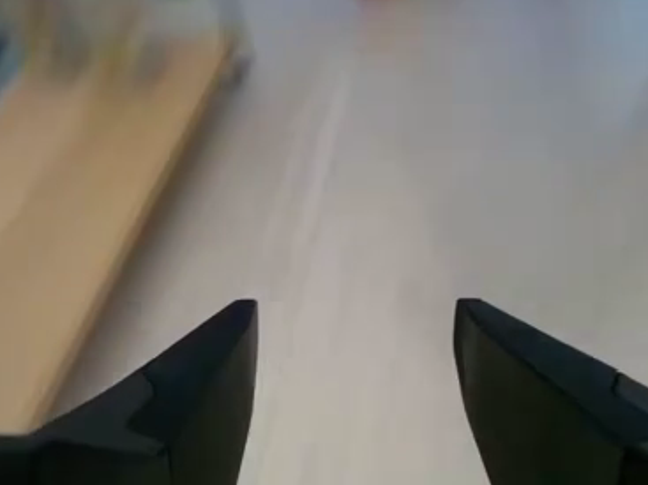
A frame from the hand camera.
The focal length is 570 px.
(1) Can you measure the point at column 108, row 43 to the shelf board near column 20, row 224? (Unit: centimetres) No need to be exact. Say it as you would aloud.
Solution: sixteen centimetres
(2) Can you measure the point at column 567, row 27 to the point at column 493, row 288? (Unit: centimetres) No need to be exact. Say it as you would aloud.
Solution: twenty-eight centimetres
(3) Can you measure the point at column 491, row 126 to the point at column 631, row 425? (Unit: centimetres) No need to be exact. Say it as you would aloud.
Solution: forty-four centimetres
